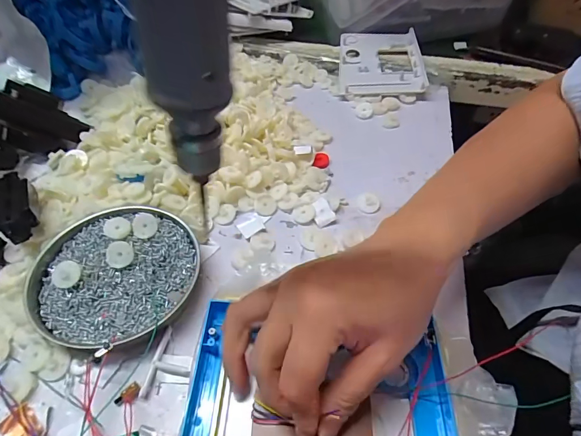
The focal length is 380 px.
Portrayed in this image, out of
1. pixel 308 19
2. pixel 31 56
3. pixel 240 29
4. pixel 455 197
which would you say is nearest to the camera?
pixel 455 197

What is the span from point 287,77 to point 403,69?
0.168m

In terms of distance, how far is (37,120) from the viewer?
406mm

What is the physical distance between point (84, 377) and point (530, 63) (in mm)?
685

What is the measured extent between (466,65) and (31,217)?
0.589 meters

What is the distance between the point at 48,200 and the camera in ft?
1.252

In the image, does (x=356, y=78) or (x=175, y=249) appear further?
(x=356, y=78)

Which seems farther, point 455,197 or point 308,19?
point 308,19

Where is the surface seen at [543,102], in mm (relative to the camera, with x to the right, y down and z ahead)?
(199, -91, 296)

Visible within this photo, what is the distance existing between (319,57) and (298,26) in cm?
9.3

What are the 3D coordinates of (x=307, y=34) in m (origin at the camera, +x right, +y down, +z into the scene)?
(0.029, -0.305, 0.626)

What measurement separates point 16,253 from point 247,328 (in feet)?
0.803

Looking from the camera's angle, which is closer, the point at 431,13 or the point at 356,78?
the point at 356,78

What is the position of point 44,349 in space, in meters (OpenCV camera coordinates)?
(-0.189, 0.100, 0.289)

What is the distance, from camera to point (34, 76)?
0.425 metres

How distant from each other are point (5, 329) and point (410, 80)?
53.8cm

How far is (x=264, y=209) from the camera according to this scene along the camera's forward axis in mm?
388

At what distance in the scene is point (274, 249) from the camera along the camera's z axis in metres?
0.357

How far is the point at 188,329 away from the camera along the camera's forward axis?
0.311 metres

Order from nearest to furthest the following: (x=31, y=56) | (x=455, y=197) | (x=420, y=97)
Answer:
1. (x=455, y=197)
2. (x=31, y=56)
3. (x=420, y=97)

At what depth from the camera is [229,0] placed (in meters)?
0.566

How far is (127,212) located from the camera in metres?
0.362

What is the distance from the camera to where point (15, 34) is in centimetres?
39.7
